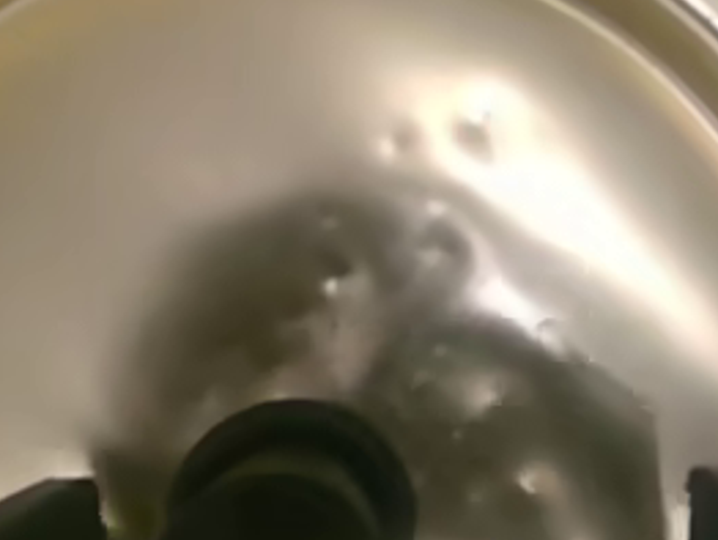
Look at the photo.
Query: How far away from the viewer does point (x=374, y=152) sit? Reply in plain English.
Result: Maybe 132 mm.
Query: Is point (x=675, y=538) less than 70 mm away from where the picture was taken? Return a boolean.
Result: False
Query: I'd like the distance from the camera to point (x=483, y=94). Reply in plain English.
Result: It's roughly 129 mm from the lens.
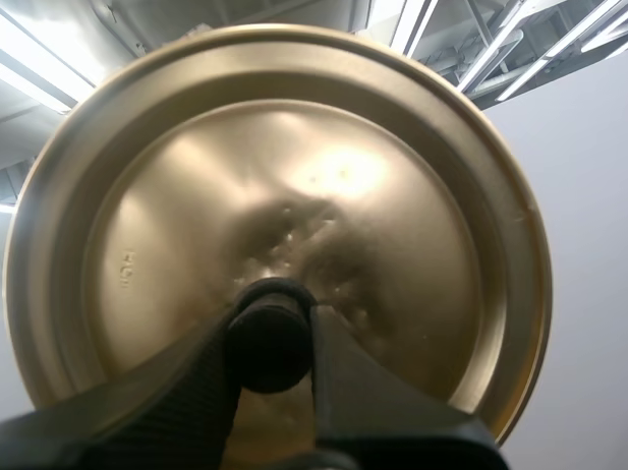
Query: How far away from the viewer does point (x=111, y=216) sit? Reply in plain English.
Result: Maybe 148 mm.
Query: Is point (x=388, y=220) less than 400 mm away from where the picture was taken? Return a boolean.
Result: True
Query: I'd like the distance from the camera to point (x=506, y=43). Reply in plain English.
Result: It's roughly 4319 mm from the lens.
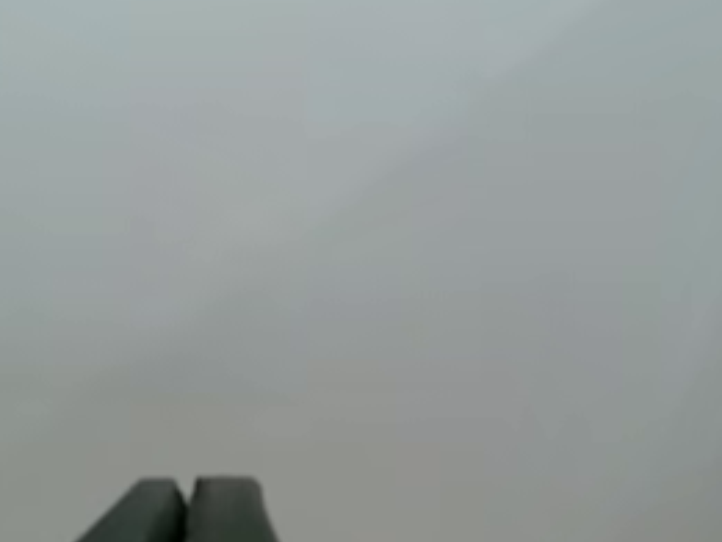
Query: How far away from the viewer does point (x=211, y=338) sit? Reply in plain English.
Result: Maybe 558 mm.
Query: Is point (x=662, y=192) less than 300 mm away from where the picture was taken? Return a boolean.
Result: False
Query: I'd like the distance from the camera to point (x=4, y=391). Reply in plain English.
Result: It's roughly 551 mm from the lens.
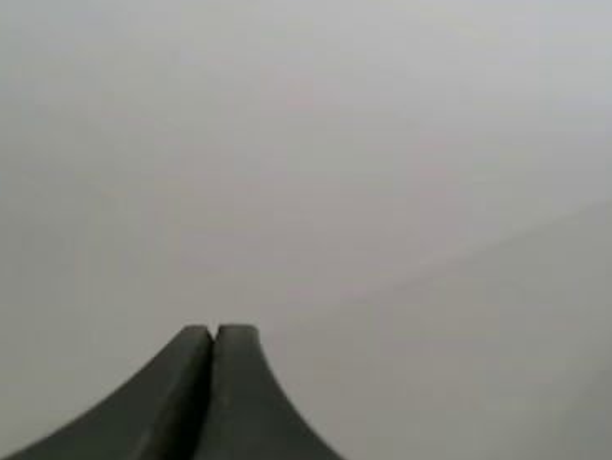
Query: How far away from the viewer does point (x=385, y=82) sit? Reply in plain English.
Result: Maybe 441 mm.
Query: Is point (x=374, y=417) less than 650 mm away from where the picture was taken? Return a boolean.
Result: True
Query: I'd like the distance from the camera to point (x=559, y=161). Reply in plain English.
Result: It's roughly 477 mm from the lens.
